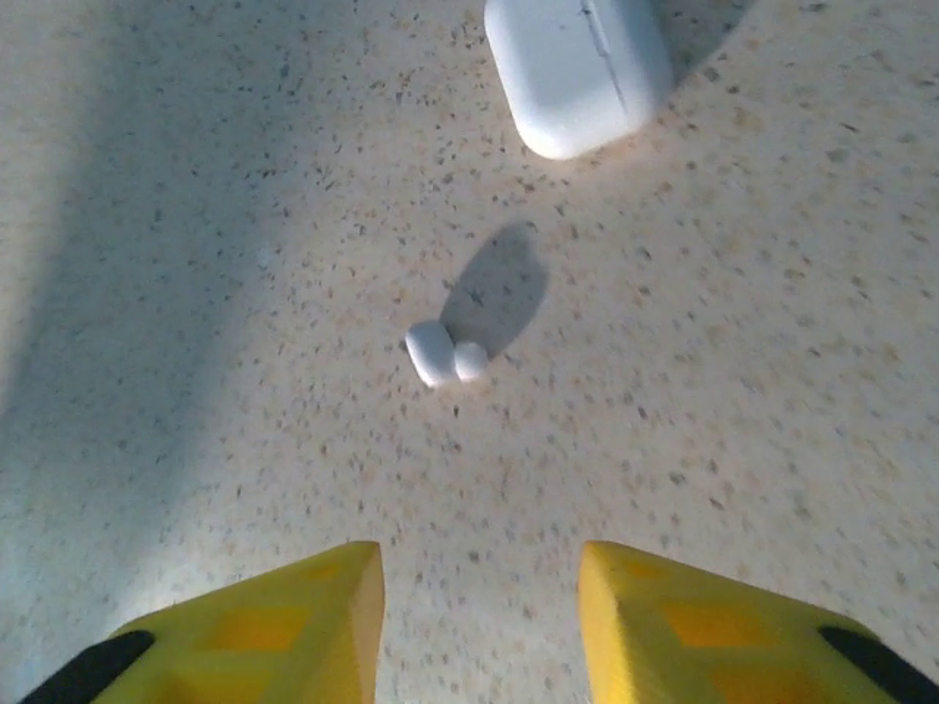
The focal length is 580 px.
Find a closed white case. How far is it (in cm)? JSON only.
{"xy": [577, 66], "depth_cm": 15.2}
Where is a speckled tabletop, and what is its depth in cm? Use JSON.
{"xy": [178, 292], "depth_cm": 24.4}
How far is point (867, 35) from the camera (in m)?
0.14
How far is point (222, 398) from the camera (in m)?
0.23
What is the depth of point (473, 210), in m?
0.19
